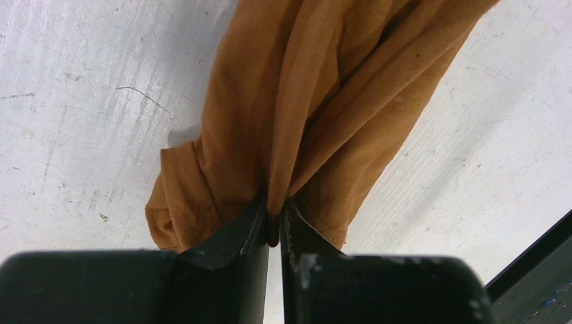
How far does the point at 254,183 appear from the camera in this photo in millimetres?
127

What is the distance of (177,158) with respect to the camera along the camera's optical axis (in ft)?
0.410

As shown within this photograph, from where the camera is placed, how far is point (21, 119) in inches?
4.37

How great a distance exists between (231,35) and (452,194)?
0.160 m

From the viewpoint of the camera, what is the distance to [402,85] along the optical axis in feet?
0.373

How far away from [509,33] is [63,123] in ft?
0.653

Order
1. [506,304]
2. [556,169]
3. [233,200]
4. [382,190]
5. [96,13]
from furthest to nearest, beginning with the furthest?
[506,304] → [556,169] → [382,190] → [233,200] → [96,13]

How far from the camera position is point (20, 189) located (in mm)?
124

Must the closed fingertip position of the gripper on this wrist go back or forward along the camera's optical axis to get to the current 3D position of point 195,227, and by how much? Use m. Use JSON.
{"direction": "back", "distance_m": 0.019}

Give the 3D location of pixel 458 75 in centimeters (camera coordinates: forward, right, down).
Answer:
(14.0, 8.5, -4.4)

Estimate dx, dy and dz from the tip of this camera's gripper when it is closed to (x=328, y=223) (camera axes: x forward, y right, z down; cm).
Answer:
(-1.0, 2.6, 1.1)

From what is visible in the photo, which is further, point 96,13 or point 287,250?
point 96,13

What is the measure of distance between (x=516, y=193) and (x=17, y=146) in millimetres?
275

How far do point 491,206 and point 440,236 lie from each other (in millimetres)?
39

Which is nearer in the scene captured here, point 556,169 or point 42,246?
point 42,246

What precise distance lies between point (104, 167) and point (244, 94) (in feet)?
0.232

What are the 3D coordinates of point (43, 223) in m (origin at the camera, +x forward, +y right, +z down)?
(0.134, -0.112, 0.027)

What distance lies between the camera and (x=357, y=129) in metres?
0.119

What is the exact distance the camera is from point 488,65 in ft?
0.463

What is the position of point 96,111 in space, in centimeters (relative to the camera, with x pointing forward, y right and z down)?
(11.5, -7.5, -2.1)

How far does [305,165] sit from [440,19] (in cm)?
7.5

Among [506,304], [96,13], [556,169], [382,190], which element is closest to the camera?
[96,13]

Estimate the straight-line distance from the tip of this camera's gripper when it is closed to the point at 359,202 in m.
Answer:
0.044

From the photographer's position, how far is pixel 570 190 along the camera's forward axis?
8.03 inches

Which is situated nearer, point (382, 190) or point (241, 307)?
point (241, 307)

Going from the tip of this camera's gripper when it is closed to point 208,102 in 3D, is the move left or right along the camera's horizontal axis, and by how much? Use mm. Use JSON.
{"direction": "left", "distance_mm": 25}

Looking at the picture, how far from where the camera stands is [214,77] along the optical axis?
111 millimetres
